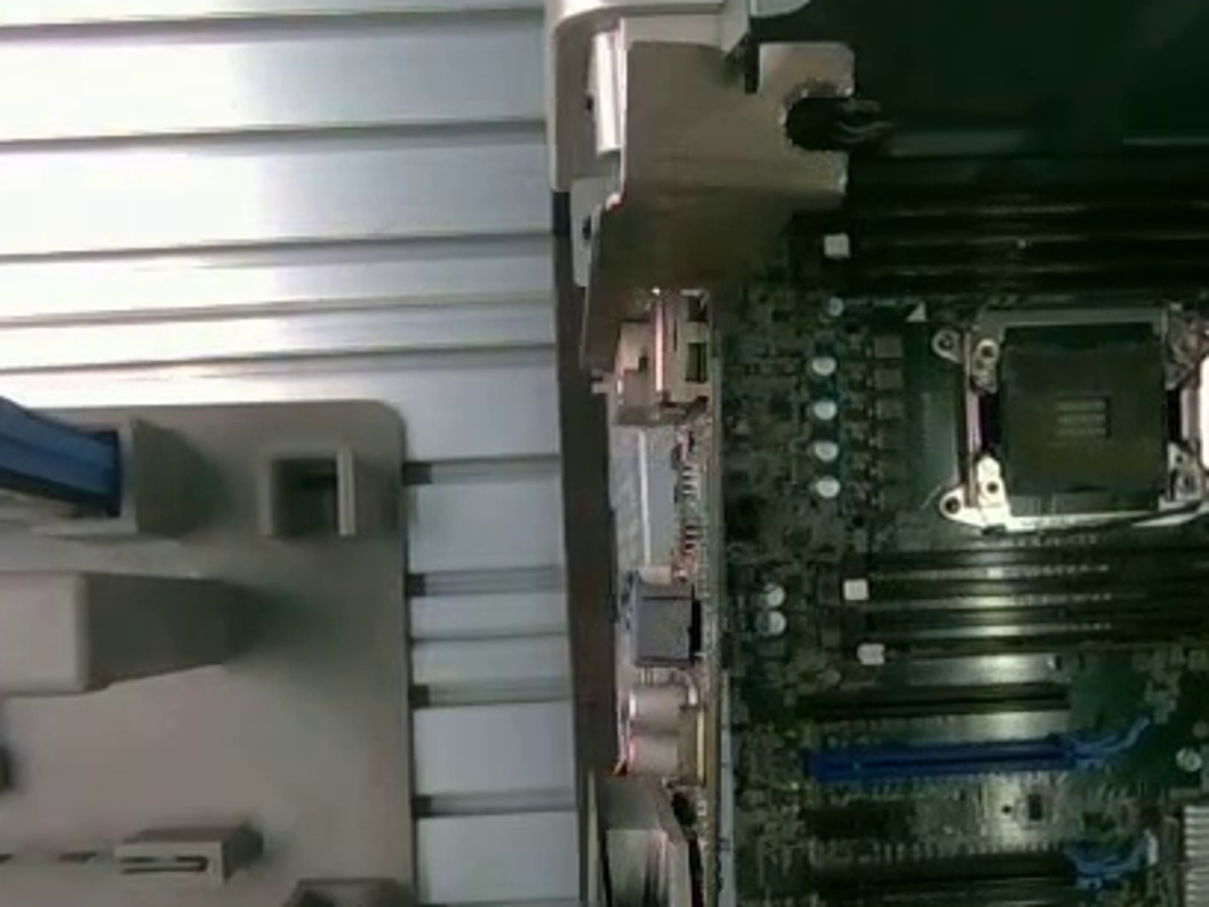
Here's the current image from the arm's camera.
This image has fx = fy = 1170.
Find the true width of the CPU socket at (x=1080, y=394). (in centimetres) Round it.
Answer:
8 cm.
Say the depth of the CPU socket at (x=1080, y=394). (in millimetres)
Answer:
400 mm.
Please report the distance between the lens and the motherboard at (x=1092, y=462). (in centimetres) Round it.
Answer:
40 cm.
